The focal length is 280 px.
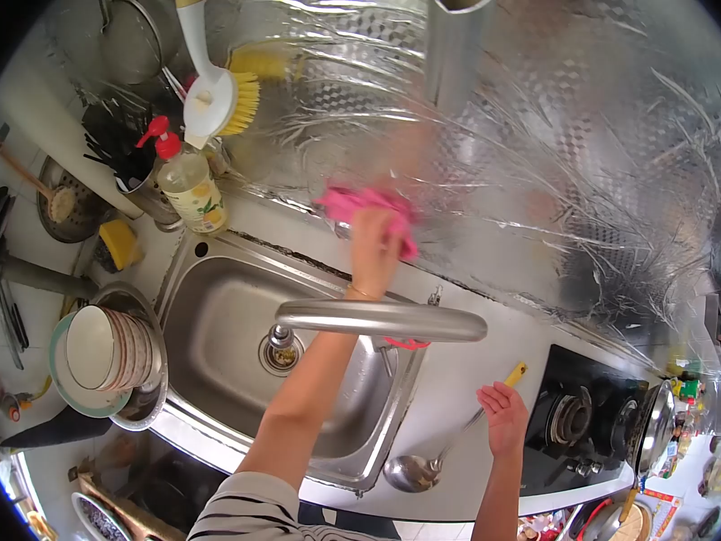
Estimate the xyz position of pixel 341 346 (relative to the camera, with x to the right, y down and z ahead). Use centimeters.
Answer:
(-2.7, 10.5, 37.4)

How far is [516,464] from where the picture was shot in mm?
324

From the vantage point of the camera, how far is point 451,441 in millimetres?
464

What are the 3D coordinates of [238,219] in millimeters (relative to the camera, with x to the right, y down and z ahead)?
(-244, -103, 511)

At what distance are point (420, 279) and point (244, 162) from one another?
15.56 inches

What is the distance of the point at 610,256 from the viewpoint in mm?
242

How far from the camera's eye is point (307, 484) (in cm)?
40.2

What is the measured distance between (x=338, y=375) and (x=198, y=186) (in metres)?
0.349

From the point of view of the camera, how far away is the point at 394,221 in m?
0.366

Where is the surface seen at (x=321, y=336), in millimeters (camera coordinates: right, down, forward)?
(-55, 91, 377)

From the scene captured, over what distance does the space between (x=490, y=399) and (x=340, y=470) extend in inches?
12.40

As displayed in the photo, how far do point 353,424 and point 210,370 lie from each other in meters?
0.354

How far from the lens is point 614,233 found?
207 millimetres

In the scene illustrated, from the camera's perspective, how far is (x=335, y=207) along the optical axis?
1.295 feet

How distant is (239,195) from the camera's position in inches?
19.76

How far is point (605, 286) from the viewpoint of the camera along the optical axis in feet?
1.001
